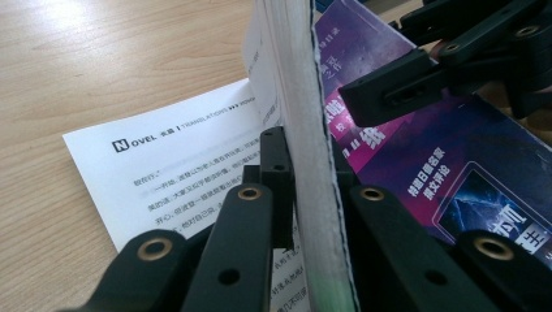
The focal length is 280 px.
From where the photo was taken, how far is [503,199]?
12.9 centimetres

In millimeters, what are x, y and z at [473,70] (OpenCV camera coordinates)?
(78, -34, 111)

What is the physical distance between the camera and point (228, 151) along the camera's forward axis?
14.8 cm

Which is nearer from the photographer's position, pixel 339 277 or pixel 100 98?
pixel 339 277

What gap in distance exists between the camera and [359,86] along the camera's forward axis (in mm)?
124

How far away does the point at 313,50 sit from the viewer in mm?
66

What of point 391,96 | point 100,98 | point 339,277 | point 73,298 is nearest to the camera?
point 339,277

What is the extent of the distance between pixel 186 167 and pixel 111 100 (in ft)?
0.205

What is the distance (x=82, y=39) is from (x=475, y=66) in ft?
0.724

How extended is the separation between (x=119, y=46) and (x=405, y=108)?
7.03 inches

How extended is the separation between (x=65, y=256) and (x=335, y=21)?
7.08 inches

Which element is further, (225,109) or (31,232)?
(225,109)

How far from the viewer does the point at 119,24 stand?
0.198 m

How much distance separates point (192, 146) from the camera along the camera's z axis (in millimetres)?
147

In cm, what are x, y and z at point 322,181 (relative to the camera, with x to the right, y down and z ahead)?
(1.1, 0.6, 6.5)

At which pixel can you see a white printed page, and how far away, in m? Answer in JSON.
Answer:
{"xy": [175, 176], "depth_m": 0.135}

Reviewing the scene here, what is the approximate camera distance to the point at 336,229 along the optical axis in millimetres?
64

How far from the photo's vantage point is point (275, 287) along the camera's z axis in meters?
0.113
